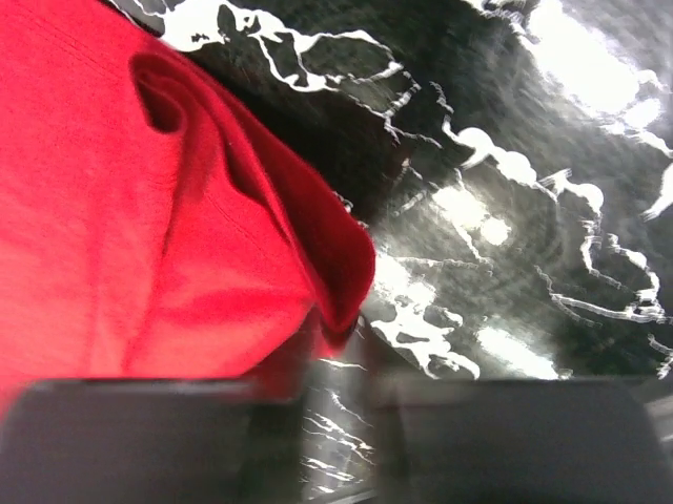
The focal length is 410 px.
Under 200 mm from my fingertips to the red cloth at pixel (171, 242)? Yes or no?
Yes
